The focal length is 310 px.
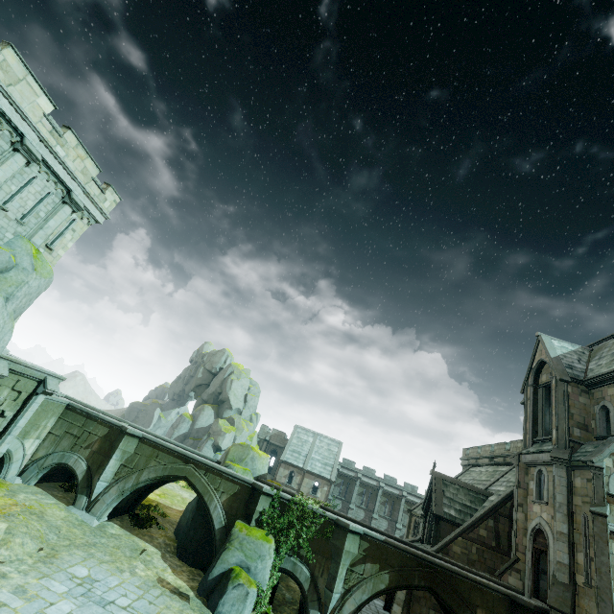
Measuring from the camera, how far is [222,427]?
155 feet

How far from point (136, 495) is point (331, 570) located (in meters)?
13.5

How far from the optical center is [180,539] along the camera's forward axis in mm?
18391

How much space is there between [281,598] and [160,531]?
8.47 m

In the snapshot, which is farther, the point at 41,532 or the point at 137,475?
the point at 137,475

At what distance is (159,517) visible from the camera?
72.4ft

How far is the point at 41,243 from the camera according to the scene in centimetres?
1622

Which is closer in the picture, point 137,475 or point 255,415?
point 137,475

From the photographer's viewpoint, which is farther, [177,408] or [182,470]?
[177,408]

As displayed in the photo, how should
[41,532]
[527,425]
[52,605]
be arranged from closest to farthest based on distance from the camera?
1. [52,605]
2. [41,532]
3. [527,425]

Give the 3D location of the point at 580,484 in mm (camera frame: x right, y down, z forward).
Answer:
(15390, 10000, 17250)

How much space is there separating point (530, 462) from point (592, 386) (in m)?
6.52

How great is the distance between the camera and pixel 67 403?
20.5 m

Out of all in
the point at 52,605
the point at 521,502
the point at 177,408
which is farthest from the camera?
the point at 177,408

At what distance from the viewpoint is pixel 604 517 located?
588 inches

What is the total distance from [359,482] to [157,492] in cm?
3297

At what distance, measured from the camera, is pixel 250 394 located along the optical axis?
54719 mm

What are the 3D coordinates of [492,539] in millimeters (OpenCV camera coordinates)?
(13927, 17453, 23031)

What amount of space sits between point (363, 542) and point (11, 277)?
22.3 metres

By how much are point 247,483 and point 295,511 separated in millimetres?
3164

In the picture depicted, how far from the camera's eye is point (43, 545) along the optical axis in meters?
13.4

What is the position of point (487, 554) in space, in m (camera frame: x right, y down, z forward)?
(13.33, 18.21, 22.62)

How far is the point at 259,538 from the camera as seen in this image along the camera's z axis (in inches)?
634
